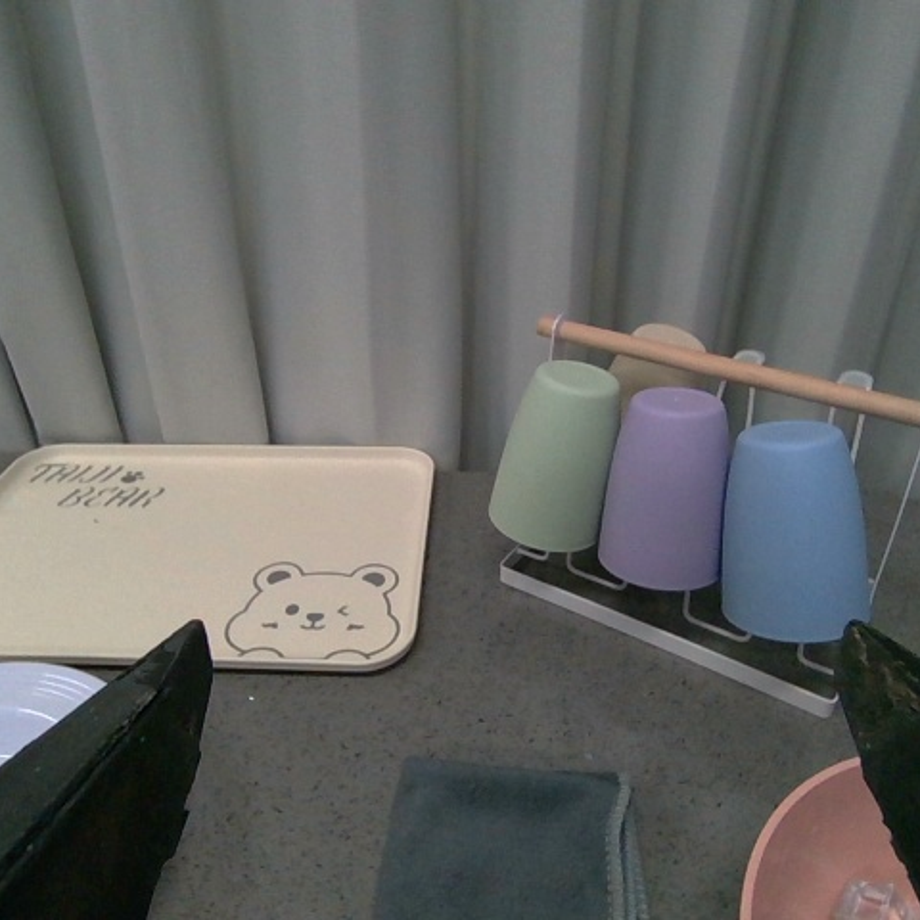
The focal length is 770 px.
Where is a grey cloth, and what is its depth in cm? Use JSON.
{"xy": [489, 842], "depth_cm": 36.5}
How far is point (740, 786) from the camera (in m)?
0.400
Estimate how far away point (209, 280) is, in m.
0.617
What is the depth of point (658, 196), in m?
0.601
